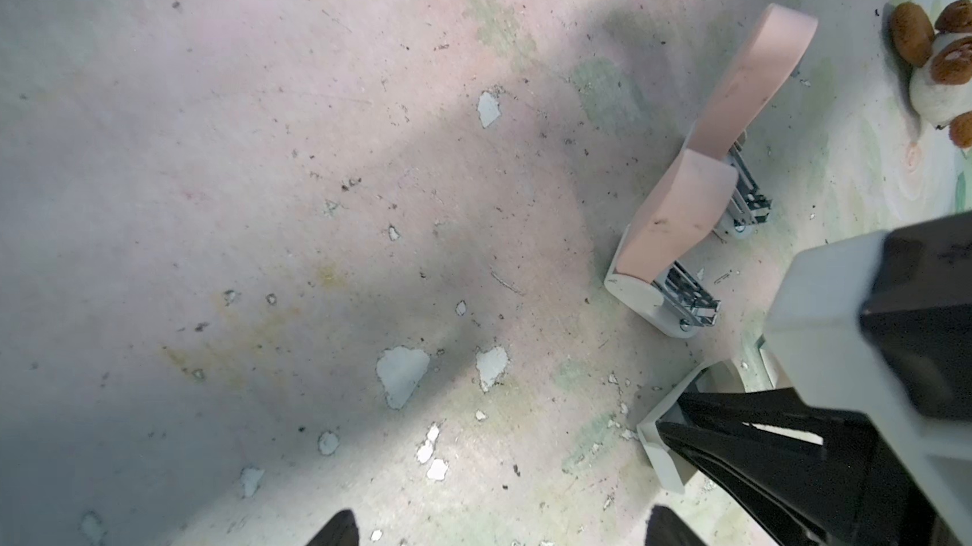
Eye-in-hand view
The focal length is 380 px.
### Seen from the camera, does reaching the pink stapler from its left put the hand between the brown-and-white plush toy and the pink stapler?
no

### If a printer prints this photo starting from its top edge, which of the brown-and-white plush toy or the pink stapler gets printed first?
the brown-and-white plush toy

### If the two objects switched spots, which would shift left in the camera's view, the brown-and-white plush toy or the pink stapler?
the brown-and-white plush toy

